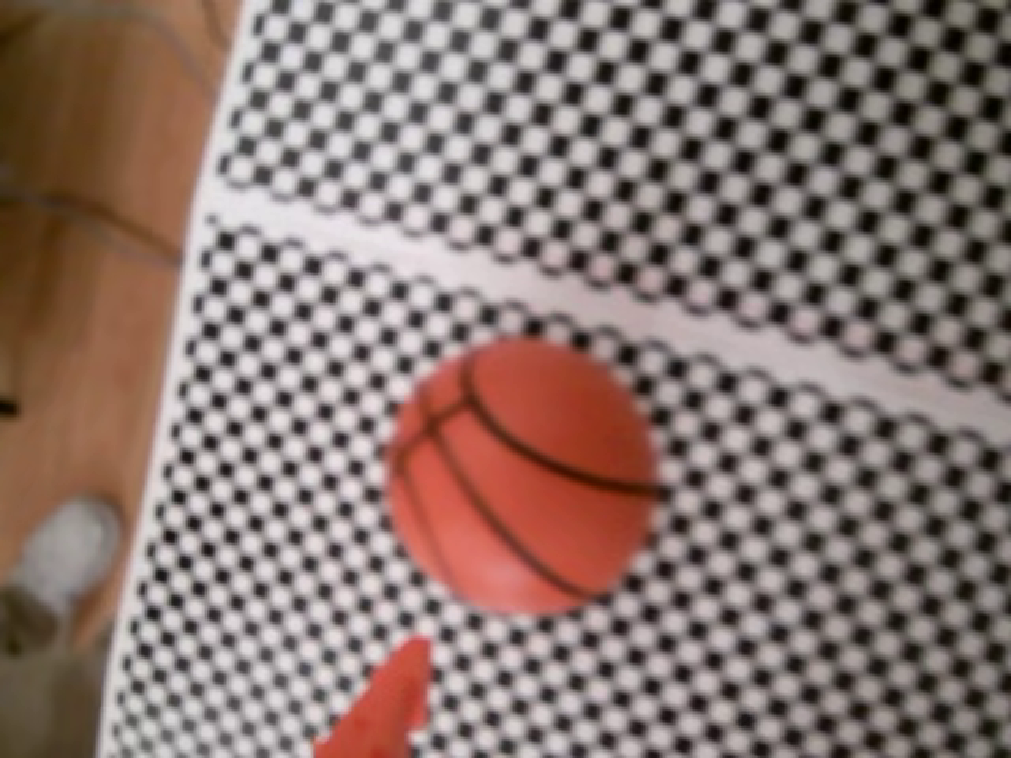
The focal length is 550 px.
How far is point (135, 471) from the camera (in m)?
0.95
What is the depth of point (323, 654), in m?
0.18
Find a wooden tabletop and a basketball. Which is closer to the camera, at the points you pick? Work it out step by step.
Wooden tabletop: at (95, 316), depth ≈ 93.2 cm
Basketball: at (522, 476), depth ≈ 10.1 cm
Depths: 10.1 < 93.2
Answer: basketball
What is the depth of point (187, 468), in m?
0.18
